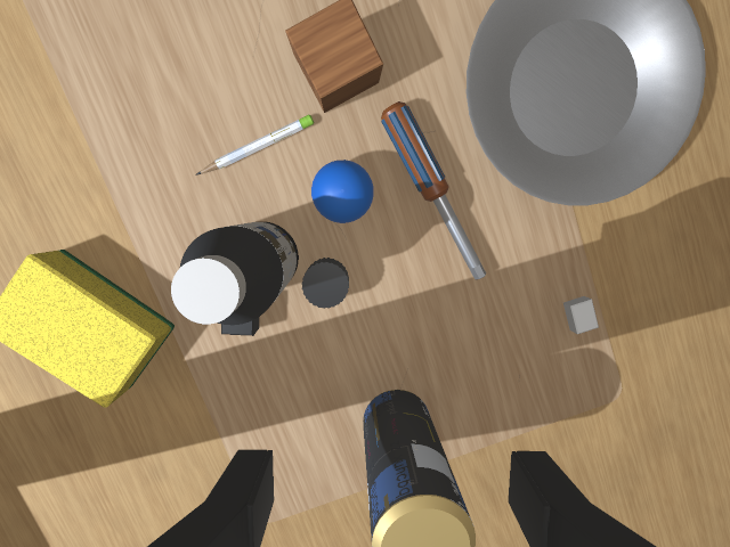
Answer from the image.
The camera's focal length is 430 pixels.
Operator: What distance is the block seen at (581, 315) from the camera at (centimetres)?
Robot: 32.5 centimetres
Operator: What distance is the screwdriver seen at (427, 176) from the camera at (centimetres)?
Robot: 29.7 centimetres
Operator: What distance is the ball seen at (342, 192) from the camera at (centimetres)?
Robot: 27.5 centimetres
